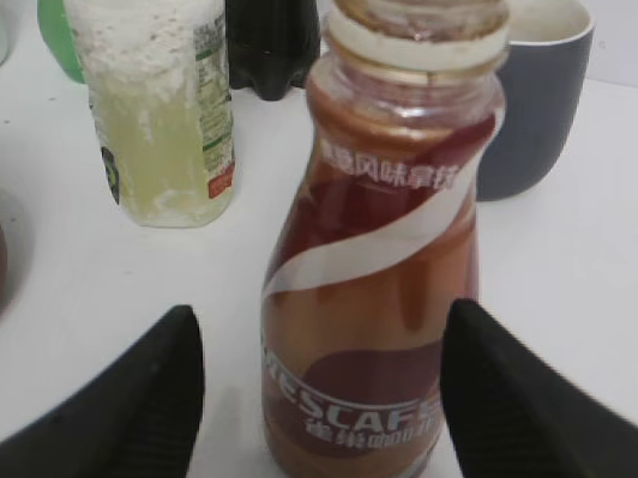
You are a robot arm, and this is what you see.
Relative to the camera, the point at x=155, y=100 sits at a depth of 0.22 m.
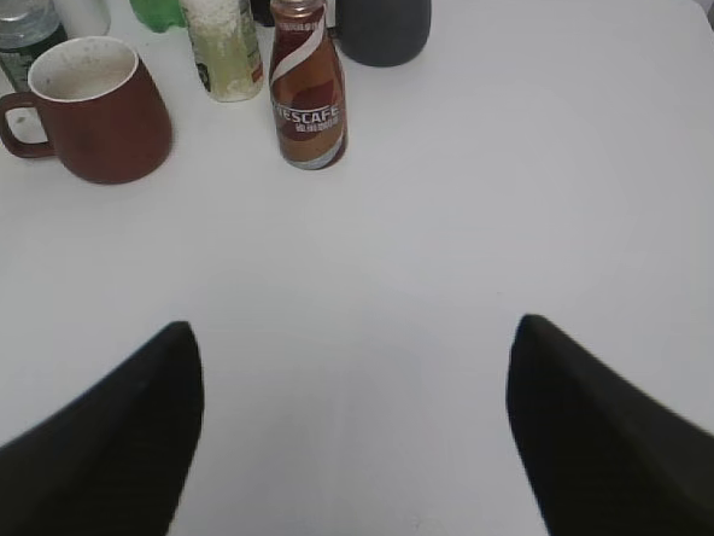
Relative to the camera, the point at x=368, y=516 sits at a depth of 0.32 m.
